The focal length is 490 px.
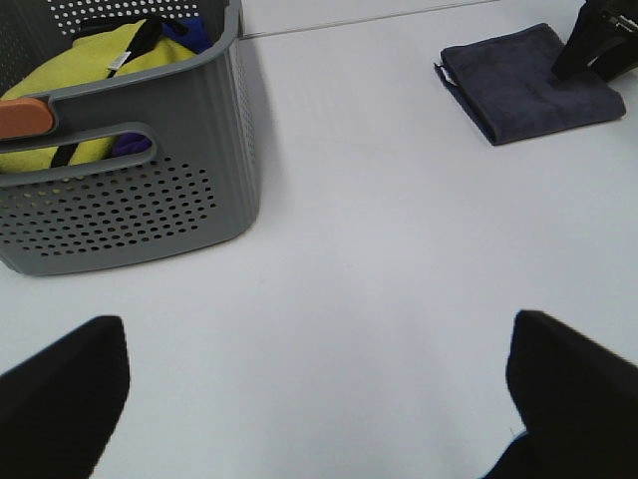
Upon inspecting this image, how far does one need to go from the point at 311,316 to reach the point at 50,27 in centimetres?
45.7

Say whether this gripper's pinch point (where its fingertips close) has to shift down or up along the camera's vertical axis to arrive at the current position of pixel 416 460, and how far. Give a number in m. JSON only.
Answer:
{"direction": "down", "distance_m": 0.126}

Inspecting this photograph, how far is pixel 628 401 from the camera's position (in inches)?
3.15

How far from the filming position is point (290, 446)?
13.07 inches

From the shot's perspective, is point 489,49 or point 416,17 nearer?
point 489,49

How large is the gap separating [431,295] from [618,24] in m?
0.318

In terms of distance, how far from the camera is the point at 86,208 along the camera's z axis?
0.366 metres

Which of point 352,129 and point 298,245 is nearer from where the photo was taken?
point 298,245

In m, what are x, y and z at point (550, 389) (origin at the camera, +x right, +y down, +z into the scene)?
(0.048, 0.036, 0.103)

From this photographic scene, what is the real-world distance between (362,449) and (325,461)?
0.025 metres

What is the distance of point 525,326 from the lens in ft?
0.370

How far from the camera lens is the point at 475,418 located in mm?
337

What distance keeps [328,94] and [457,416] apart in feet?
1.224

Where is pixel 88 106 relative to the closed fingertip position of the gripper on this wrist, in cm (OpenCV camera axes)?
(-13.8, -9.9, 17.7)

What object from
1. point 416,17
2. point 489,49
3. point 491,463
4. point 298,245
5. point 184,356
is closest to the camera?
point 491,463

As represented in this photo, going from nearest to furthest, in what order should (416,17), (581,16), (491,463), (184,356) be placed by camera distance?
(491,463)
(184,356)
(581,16)
(416,17)

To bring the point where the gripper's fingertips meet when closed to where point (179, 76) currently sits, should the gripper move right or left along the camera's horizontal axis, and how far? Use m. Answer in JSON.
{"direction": "left", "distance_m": 0.082}

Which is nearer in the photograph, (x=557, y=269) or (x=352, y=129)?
(x=557, y=269)

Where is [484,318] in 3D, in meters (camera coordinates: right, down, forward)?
(0.130, 0.078, 0.383)

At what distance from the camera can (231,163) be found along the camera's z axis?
1.223 feet

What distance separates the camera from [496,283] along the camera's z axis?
0.402 meters

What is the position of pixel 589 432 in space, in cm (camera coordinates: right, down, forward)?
(5.0, 3.9, 9.1)

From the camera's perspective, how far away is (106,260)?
1.370 feet

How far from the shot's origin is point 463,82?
0.549 metres

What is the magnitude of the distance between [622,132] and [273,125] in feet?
1.190

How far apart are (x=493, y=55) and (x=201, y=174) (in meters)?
0.387

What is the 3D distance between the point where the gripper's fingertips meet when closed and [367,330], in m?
0.270
